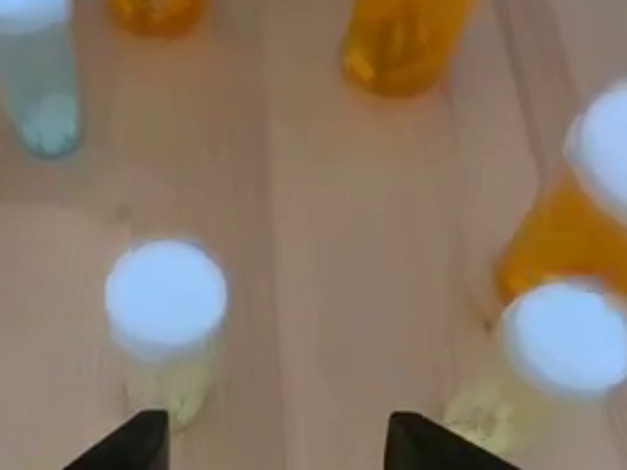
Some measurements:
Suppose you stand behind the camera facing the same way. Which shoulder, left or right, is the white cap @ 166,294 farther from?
Right.

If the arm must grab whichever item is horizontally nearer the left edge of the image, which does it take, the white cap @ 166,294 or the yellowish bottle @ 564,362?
The white cap.

